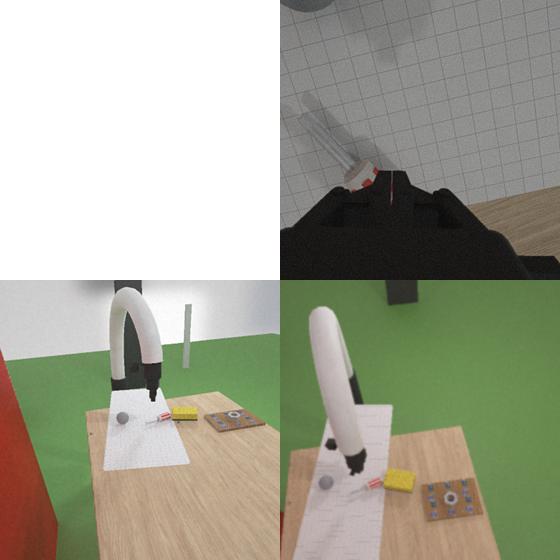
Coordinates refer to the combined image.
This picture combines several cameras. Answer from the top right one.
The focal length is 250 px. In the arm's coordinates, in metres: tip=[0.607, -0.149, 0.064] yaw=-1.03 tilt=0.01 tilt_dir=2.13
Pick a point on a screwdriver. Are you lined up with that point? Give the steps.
Screwdriver: pixel (355, 170)
Where the gripper would land: (393, 138)
Error right in the picture ~ -0.026 m
Error up in the picture ~ -0.017 m
Picture right, in the arm's axes = (cos(yaw), sin(yaw)) = (cos(-1.03), sin(-1.03)) = (0.515, -0.857)
Picture up, in the arm's axes = (-sin(yaw), cos(yaw)) = (0.857, 0.515)
Move = error right * picture right + error up * picture up = -0.026 * (0.515, -0.857) + (-0.017) * (0.857, 0.515) = (-0.028, 0.014) m
New position = tip + move = (0.607, -0.149) + (-0.028, 0.014) = (0.579, -0.135) m
Distance to move = sqrt((-0.028)**2 + 0.014**2) = 0.031 m
Lined up (within 0.02 m)? 0.031 >= 0.02, so no
